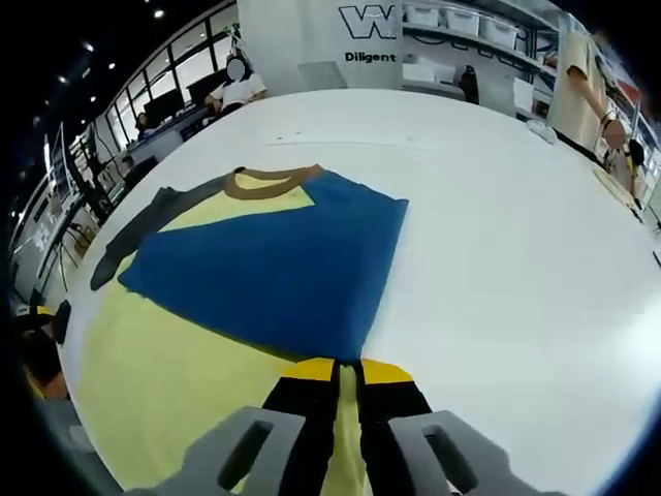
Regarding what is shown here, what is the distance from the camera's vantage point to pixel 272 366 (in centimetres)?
11.7

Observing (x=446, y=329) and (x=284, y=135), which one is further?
(x=284, y=135)

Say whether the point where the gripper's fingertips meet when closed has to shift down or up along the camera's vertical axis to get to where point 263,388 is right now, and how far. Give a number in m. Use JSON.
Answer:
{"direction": "down", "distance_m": 0.023}

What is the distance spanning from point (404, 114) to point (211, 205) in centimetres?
43.7

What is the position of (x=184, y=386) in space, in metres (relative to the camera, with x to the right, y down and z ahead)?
(-0.113, 0.092, 0.104)

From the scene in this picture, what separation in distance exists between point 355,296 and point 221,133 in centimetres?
60.0

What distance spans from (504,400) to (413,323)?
87 mm

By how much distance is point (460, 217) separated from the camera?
0.186 meters

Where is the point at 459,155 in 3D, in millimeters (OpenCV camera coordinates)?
(176, -155, 268)

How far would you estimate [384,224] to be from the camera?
17.4 centimetres

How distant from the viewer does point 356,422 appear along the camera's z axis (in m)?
0.092

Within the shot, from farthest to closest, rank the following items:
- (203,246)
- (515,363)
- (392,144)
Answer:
(392,144) → (203,246) → (515,363)

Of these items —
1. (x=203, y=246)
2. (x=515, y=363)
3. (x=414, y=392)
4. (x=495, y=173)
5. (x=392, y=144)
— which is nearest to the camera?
(x=414, y=392)

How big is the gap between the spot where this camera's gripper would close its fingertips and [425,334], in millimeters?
42

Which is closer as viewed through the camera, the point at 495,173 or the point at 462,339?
the point at 462,339

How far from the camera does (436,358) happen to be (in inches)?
4.53

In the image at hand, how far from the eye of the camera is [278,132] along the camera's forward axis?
37.1 centimetres

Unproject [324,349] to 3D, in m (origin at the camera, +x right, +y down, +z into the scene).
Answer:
(-0.010, 0.052, 0.115)

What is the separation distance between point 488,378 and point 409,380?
71mm

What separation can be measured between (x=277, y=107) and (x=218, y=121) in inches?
10.94

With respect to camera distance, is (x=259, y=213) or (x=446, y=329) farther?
(x=259, y=213)

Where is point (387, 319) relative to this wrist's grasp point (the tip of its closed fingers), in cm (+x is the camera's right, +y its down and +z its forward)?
(1.8, -1.6, 0.6)

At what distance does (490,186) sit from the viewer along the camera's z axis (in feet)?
0.713

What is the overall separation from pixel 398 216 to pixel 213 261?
0.164 metres

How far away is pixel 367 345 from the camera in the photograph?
125mm

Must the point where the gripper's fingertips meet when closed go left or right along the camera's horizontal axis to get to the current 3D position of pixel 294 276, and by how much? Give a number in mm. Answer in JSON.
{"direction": "left", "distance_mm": 44}

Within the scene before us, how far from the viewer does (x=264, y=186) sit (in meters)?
0.229
